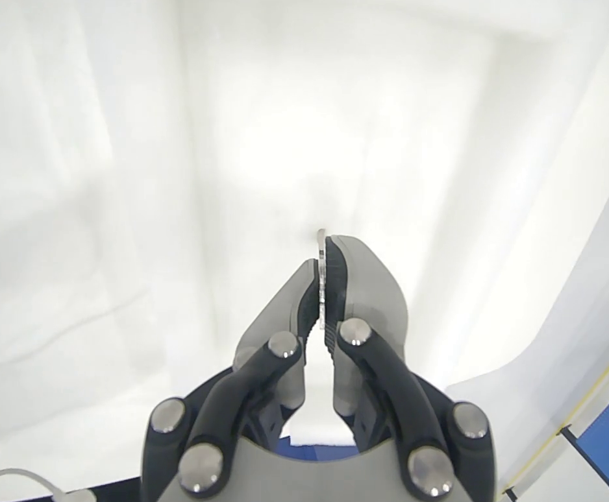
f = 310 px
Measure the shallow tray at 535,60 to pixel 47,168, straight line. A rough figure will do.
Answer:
Best guess: 264 millimeters.
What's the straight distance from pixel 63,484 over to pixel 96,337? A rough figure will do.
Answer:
Best guess: 160 millimeters.
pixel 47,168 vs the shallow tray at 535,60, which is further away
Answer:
Looks like the shallow tray at 535,60.
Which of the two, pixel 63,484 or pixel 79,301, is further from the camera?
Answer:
The more distant is pixel 63,484.
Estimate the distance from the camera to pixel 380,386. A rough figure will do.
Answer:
72 millimeters or so.
